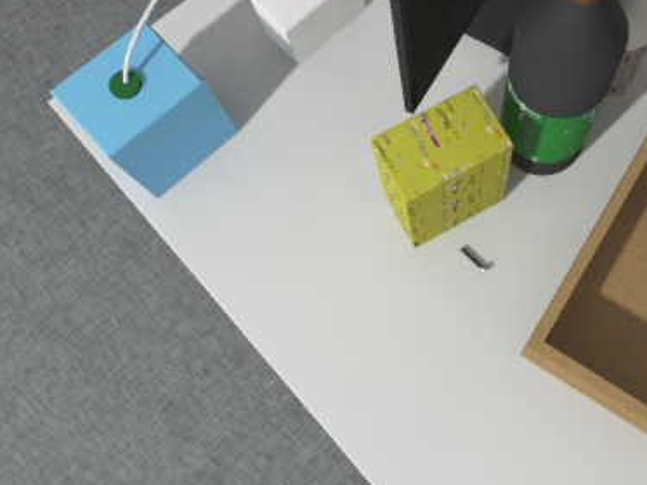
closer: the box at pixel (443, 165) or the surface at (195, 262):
box at pixel (443, 165)
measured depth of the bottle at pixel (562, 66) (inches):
22.5
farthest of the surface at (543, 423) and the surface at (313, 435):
surface at (313, 435)
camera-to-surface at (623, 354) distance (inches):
29.5
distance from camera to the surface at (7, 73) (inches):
63.6
